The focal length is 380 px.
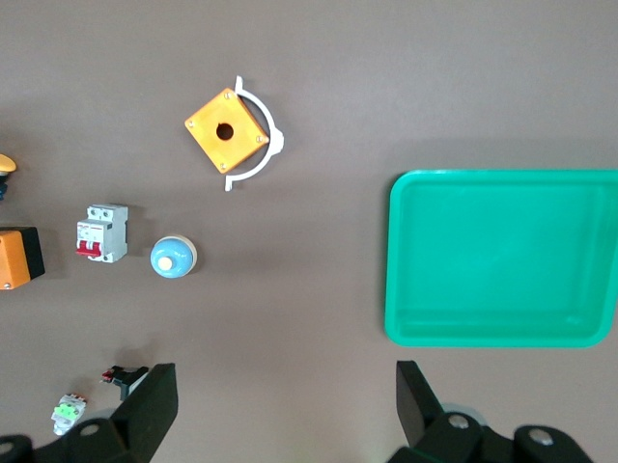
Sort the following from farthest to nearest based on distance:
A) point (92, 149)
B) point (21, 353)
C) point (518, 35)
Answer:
1. point (21, 353)
2. point (92, 149)
3. point (518, 35)

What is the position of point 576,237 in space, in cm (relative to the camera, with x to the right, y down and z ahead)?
(38.7, 0.7, 53.9)

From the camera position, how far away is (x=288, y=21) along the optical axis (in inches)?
19.04

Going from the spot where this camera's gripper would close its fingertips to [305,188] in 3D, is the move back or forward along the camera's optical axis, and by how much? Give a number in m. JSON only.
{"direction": "forward", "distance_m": 0.373}

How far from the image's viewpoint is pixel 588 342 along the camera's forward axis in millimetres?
553

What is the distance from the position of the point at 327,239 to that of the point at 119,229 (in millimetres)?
302

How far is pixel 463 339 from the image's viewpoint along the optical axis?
1.825 feet

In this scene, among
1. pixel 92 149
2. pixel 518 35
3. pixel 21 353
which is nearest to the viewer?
pixel 518 35

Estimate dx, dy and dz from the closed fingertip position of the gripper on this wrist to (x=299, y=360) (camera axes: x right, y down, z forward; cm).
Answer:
(-0.8, 14.7, 44.0)

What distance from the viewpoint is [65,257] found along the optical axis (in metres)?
0.576

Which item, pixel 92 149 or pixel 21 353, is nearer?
pixel 92 149

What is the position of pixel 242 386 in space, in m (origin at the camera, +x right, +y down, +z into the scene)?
(-0.114, 0.256, 0.620)

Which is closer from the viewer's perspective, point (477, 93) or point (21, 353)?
point (477, 93)

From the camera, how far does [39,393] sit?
2.089 ft

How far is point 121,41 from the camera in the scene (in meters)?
0.497

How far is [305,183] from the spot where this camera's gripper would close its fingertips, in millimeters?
393

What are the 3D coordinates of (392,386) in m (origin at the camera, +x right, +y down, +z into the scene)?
(0.133, 0.251, 0.610)

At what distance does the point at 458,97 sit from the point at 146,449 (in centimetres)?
51.9

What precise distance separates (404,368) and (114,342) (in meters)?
0.602

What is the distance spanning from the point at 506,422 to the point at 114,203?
71.9 centimetres

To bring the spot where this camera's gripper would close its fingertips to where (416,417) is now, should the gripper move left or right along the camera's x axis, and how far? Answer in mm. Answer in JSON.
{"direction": "right", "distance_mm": 44}

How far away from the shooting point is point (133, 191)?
21.52 inches

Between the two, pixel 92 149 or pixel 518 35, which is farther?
pixel 92 149

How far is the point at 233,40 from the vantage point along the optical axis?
492mm

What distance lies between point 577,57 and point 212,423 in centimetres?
77.7

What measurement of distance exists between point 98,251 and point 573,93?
0.669 metres

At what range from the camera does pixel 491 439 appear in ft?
0.335
